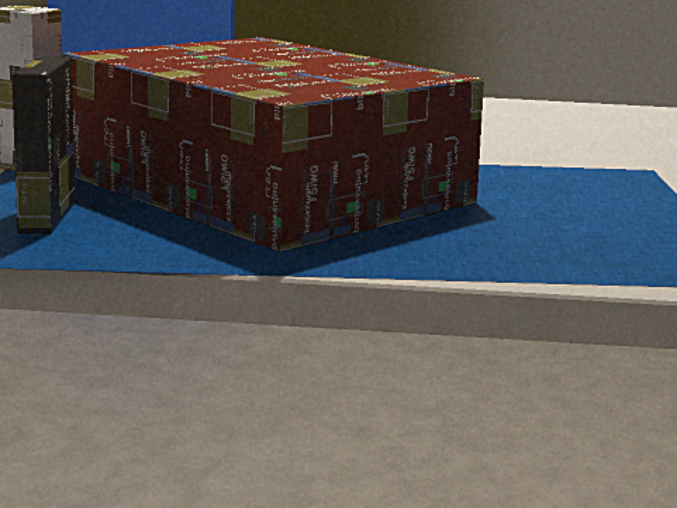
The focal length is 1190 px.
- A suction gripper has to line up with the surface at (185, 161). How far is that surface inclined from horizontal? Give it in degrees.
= 90
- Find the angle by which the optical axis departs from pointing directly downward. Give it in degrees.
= 72
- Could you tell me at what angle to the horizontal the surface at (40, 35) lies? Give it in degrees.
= 90
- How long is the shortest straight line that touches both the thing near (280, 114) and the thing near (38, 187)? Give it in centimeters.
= 4
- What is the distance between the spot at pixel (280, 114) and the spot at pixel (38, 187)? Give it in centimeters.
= 16
